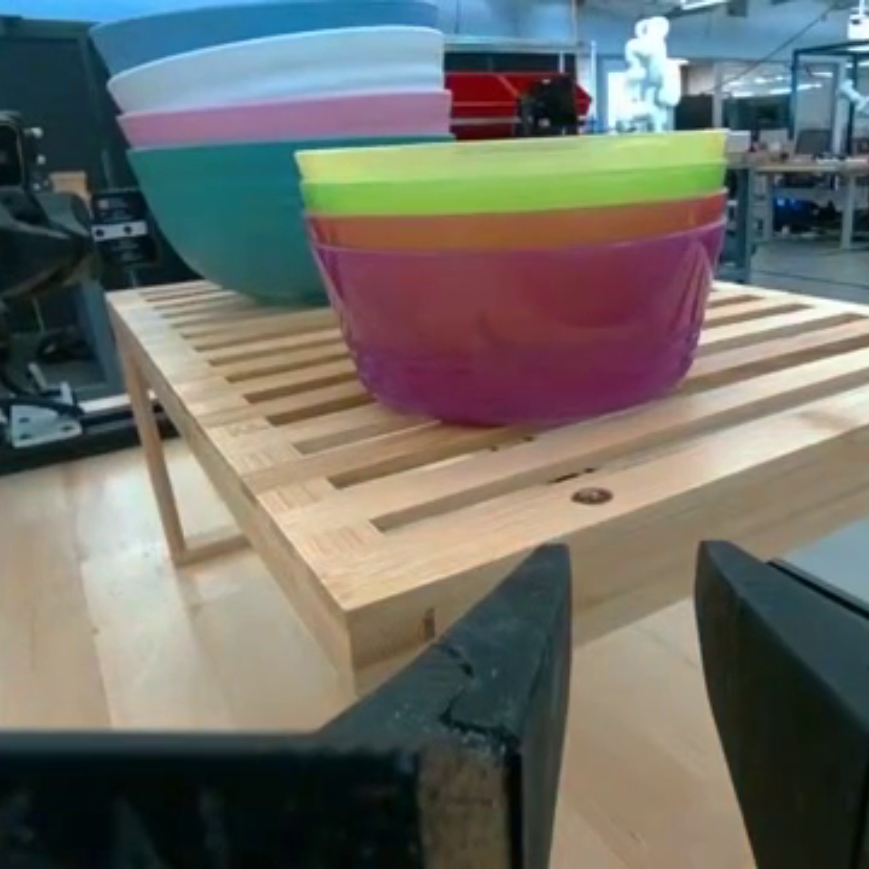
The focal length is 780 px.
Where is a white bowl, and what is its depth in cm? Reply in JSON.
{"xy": [348, 61], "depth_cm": 30.3}
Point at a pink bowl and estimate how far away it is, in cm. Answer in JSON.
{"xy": [498, 336], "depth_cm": 18.8}
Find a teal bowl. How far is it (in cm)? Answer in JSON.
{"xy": [220, 189], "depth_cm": 31.4}
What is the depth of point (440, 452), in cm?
18.7
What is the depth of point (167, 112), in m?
0.305
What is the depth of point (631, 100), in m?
3.715
